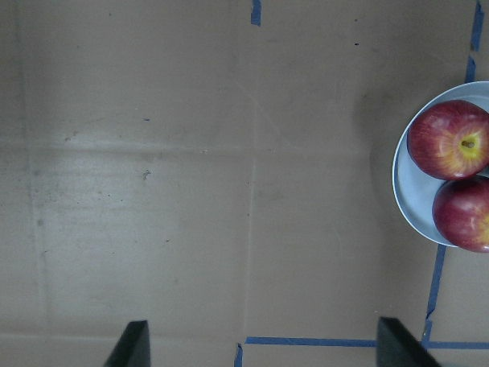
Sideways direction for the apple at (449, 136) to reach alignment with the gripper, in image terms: left.
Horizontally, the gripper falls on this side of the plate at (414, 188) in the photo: left
